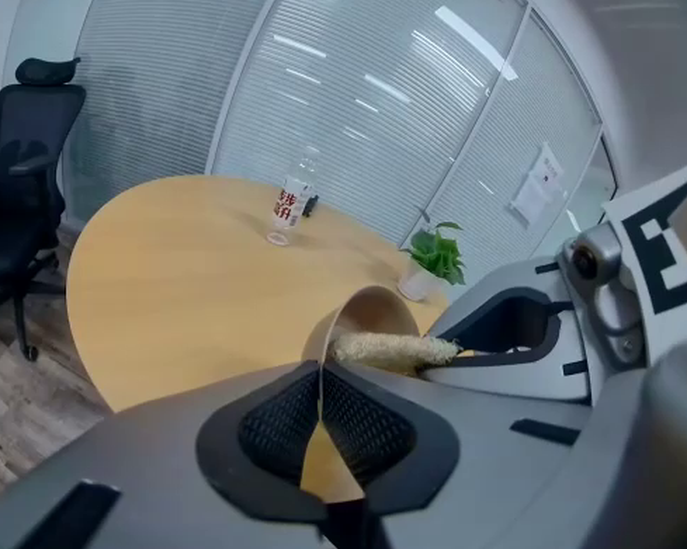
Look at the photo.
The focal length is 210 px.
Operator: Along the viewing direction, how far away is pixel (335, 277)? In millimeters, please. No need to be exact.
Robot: 482
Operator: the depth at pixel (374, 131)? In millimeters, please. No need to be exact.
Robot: 838
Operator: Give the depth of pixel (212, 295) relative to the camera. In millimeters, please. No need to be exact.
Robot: 279
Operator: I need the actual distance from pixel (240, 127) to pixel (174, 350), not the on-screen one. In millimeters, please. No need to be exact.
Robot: 955
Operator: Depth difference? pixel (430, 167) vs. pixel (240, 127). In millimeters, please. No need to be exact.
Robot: 223
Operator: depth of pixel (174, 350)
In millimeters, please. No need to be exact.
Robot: 193
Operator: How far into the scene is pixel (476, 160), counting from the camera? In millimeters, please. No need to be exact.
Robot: 951
